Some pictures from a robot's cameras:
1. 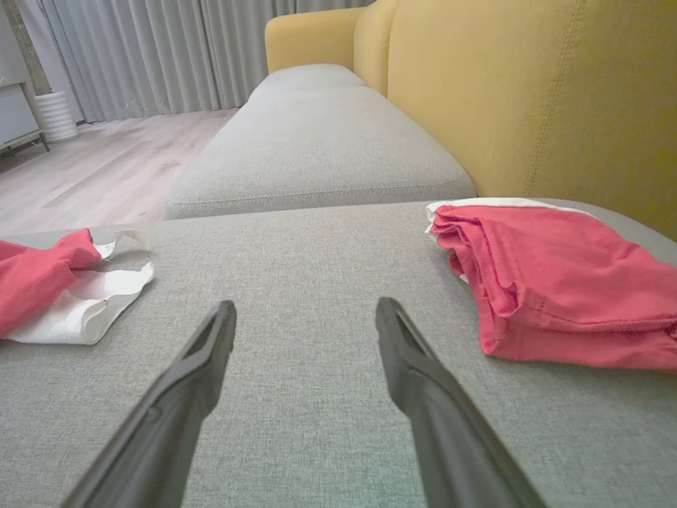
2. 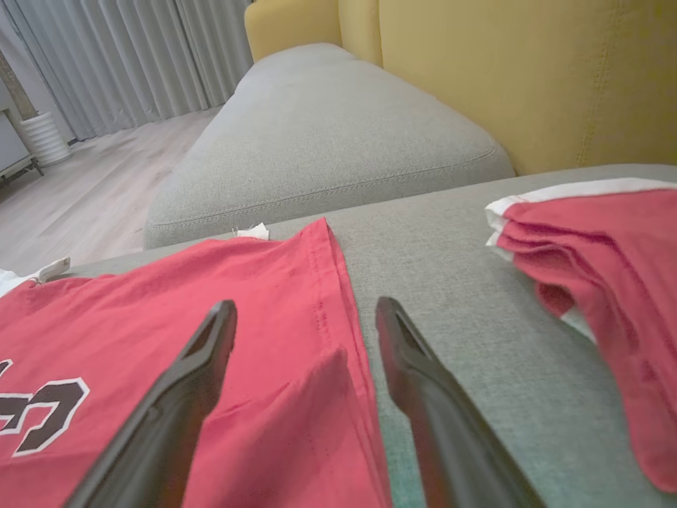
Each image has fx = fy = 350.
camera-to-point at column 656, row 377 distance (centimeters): 12
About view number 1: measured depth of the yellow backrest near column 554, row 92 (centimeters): 49
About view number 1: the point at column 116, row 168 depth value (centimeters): 193
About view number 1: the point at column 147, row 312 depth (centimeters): 24
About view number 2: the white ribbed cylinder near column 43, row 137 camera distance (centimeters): 253
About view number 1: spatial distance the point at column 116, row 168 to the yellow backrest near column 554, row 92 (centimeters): 216
